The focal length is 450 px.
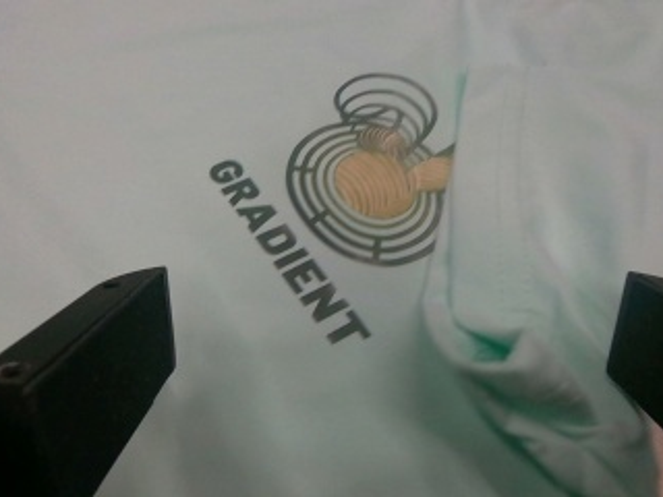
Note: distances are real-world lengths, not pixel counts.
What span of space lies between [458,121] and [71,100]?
12.4 cm

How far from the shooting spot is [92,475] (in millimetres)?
62

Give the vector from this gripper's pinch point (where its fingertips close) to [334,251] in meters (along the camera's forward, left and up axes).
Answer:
(0.005, 0.011, 0.006)

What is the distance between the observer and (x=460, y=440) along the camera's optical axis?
94 mm

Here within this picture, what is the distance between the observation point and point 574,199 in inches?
4.88

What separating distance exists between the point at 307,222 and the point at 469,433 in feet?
0.212

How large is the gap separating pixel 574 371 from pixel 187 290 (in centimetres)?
8.8

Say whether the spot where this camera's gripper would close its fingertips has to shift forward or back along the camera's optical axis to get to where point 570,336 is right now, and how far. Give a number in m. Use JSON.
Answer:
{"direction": "back", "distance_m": 0.025}

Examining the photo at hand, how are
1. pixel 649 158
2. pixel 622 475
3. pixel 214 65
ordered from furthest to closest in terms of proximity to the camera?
pixel 214 65, pixel 649 158, pixel 622 475

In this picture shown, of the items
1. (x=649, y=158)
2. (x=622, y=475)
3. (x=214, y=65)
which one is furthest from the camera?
(x=214, y=65)

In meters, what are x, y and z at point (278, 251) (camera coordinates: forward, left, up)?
(0.118, 0.014, -0.001)

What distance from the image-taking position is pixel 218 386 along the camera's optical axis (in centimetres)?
10.2

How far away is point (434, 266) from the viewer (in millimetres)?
115

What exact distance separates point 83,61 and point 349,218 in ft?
0.363

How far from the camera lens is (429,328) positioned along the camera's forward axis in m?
0.106

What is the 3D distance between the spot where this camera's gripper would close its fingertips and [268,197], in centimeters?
3.9

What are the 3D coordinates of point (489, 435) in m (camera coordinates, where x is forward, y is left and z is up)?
(0.094, -0.034, -0.040)

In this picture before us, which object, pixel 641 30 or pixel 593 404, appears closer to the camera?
pixel 593 404

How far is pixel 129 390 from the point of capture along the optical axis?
71 mm

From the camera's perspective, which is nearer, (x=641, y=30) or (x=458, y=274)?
(x=458, y=274)

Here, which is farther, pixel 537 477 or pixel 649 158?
pixel 649 158

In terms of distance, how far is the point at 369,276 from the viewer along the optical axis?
0.114 meters

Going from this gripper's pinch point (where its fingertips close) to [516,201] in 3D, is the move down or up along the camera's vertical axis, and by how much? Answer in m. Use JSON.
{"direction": "up", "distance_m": 0.020}

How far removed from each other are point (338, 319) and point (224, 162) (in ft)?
0.193

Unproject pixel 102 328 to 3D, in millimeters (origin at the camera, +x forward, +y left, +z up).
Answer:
(65, 32, -11)

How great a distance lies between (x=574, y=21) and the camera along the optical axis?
0.162m

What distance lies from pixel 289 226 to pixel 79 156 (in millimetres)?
68
